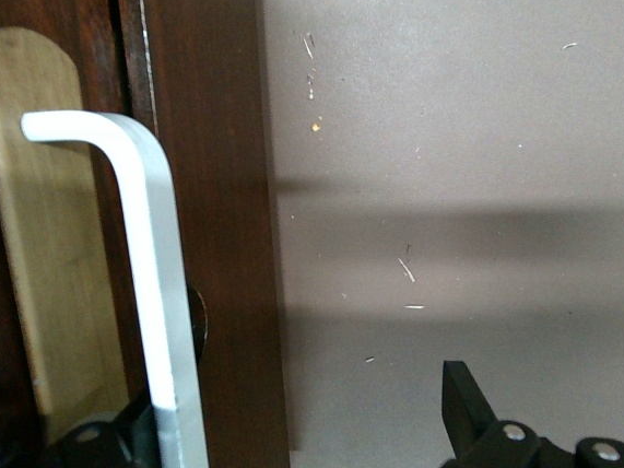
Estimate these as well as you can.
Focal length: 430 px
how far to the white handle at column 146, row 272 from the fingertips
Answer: 3.4 inches
